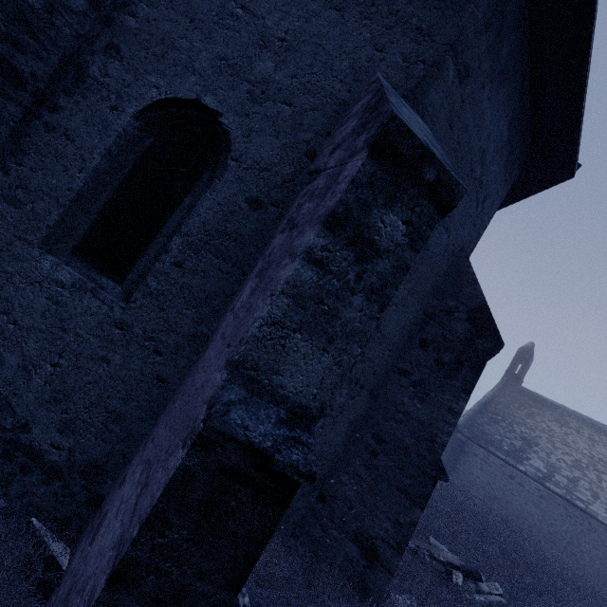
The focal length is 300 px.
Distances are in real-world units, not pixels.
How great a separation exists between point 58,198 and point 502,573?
11.7m

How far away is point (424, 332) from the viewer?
443 cm

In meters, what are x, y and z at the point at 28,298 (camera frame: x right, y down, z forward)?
(-2.39, -0.05, 2.64)

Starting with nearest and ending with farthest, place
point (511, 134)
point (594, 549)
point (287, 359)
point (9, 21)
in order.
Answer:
point (287, 359) < point (9, 21) < point (511, 134) < point (594, 549)

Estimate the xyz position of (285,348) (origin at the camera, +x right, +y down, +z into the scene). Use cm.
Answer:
(-10, 25, 165)

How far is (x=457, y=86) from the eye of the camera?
318 centimetres

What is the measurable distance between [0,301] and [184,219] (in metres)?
1.71

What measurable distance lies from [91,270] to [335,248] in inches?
92.4

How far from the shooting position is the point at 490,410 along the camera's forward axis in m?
24.2

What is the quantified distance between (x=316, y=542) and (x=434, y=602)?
8.48ft

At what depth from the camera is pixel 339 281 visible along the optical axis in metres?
1.74

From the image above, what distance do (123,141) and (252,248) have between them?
65.4 inches

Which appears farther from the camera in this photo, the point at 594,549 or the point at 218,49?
the point at 594,549

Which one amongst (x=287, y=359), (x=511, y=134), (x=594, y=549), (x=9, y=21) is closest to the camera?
(x=287, y=359)

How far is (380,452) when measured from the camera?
13.7 feet

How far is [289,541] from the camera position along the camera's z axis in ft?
13.5

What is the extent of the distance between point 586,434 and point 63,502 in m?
31.0

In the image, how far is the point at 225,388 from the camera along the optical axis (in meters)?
1.52

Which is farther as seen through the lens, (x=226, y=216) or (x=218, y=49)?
(x=218, y=49)

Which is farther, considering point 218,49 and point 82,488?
point 218,49

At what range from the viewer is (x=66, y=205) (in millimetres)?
2725

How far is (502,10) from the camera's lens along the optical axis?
10.6 ft

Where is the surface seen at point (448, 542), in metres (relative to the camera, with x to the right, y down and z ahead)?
(3.85, 6.34, 8.07)
